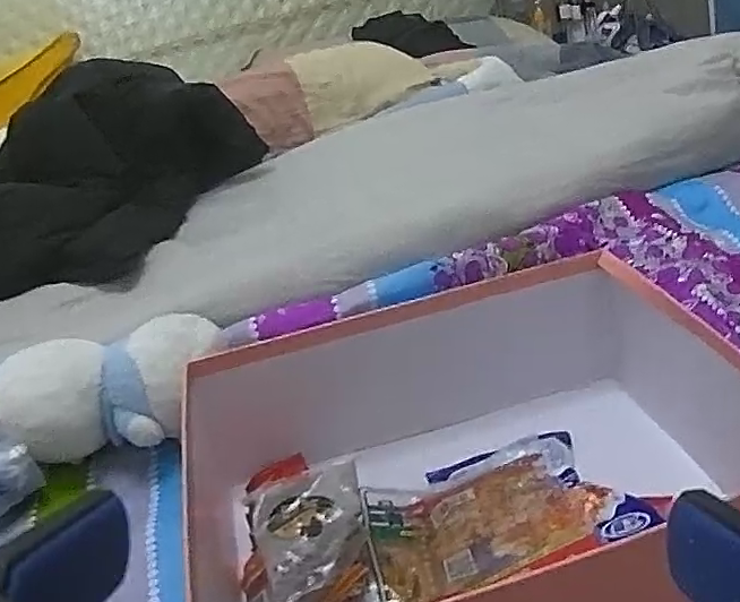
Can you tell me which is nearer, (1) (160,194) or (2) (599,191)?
(2) (599,191)

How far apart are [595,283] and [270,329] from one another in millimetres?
312

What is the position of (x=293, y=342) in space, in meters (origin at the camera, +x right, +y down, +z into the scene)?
(-0.057, 0.031, 0.627)

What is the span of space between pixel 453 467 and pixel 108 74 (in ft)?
2.72

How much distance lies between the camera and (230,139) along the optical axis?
1155 millimetres

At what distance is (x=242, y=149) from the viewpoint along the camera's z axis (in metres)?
1.17

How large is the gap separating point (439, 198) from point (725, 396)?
498mm

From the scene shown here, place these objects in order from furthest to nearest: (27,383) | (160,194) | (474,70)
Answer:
1. (474,70)
2. (160,194)
3. (27,383)

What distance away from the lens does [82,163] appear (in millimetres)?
1108

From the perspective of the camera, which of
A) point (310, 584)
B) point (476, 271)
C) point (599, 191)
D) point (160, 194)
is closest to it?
point (310, 584)

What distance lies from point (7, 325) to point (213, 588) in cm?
58.4

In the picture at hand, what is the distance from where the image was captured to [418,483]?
62.4cm

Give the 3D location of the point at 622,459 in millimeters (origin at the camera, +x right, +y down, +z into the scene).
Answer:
(187, 118, 598)

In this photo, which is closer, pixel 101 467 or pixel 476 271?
pixel 101 467

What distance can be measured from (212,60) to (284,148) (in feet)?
2.71

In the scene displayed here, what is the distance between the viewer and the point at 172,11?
199.9cm

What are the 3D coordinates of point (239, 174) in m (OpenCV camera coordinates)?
(-0.189, -0.182, 1.195)

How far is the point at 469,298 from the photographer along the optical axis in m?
0.64

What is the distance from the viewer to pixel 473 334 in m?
0.65

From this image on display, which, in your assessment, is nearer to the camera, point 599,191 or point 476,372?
point 476,372

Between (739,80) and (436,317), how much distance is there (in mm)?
735

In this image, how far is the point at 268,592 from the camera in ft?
1.53

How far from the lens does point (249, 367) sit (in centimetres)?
62.6
